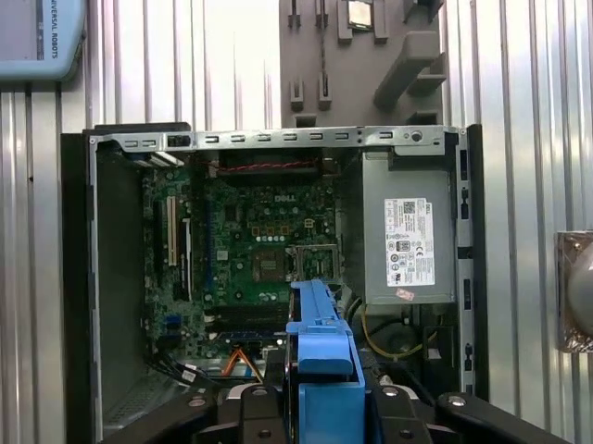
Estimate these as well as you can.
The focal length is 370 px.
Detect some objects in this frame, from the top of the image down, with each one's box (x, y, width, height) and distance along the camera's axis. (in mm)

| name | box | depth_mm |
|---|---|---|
| green motherboard | [143, 166, 196, 192] | 466 |
| grey round object | [566, 243, 27, 93] | 460 |
| CPU chip | [252, 248, 34, 34] | 465 |
| grey round object | [448, 396, 18, 11] | 107 |

